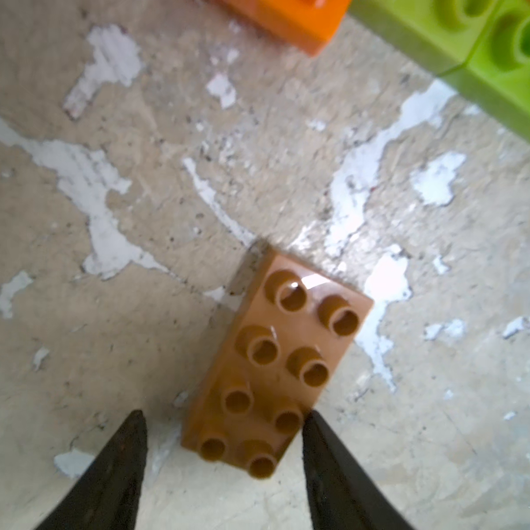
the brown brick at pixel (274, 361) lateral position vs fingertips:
1.3cm to the right
